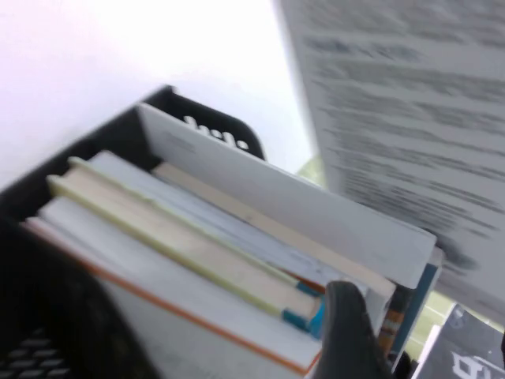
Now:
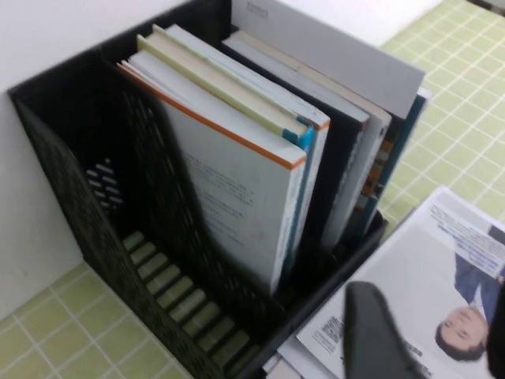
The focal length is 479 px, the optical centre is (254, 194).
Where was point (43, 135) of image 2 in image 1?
out of view
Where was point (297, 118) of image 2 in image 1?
[297, 286]
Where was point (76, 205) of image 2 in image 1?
out of view
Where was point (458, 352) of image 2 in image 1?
out of view
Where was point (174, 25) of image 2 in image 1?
[103, 152]
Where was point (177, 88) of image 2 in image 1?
[113, 252]
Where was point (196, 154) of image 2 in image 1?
[152, 339]
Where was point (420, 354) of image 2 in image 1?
out of view
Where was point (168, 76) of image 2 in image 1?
[99, 236]
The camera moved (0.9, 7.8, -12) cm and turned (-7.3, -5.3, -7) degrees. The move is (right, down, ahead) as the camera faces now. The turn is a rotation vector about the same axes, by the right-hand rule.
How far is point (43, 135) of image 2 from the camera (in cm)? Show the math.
Same point in image 1: out of view, so can't triangulate
Depth: about 38.7 cm
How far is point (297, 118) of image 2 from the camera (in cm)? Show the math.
Same point in image 1: (297, 286)
Lens distortion: small
Corrected for the turn = (297, 286) rotated by (7.3, 5.3, 7) degrees = (333, 232)
Shift in y = 232 - 118 = 114 px
Pixels from centre = 232 - 194 = 38 px
Depth = (focal length * move down - pixels from centre * move ahead) / shift = (479 * 7.8 - 38 * (-12)) / 114 = (3736.2 - (-456)) / 114 = 4192.2 / 114 = 36.8 cm
